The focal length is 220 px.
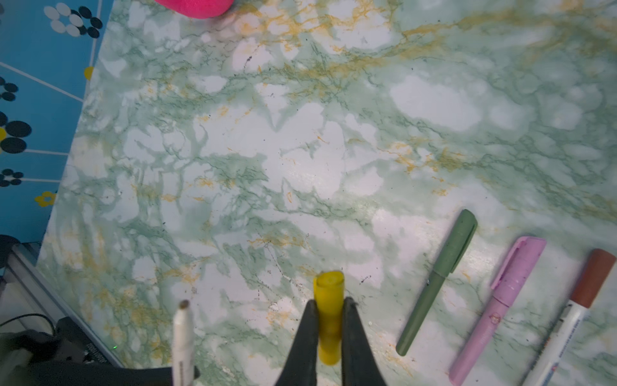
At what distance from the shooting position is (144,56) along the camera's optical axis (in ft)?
1.115

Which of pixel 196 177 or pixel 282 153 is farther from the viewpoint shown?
pixel 196 177

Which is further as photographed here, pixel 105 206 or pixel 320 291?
pixel 105 206

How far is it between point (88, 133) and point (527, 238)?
623 mm

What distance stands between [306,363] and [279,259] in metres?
0.198

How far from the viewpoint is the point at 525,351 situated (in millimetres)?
178

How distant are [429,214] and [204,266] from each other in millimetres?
280

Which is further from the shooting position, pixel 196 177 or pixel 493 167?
pixel 196 177

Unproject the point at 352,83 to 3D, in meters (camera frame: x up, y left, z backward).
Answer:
(0.107, -0.029, -0.234)

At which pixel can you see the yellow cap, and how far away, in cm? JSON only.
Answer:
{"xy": [329, 286], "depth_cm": 8.5}

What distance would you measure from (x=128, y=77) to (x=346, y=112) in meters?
0.374

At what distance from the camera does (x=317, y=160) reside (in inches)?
9.51

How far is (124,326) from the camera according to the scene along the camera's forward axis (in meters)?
0.321

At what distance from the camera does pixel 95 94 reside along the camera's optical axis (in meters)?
0.373

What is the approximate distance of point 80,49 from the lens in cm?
41.1

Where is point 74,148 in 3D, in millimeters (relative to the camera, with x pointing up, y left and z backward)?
(66, 451, -383)

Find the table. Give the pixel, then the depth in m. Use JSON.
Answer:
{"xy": [300, 150], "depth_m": 0.249}

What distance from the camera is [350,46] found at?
237mm

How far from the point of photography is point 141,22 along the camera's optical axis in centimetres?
34.7
